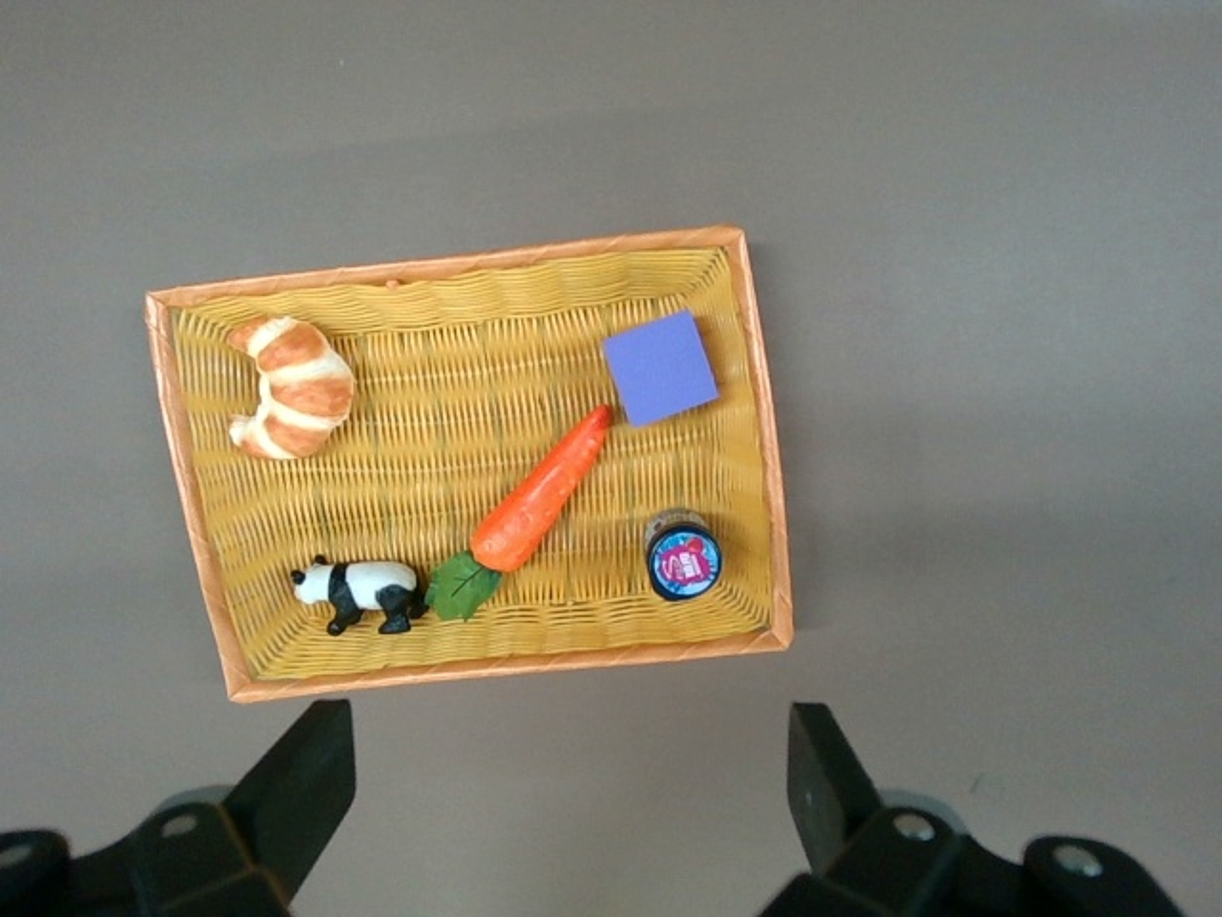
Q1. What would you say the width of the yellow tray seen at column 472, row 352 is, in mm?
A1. Around 277 millimeters

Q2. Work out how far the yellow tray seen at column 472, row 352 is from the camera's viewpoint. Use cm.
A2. Around 54.0 centimeters

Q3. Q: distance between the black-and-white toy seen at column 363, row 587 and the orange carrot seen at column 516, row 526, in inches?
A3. Around 4.7 inches

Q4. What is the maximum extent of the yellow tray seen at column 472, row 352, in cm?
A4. Around 39.6 centimeters

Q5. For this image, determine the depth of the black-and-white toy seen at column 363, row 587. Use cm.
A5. Around 52.8 centimeters

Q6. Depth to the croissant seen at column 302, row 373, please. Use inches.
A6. Around 19.5 inches

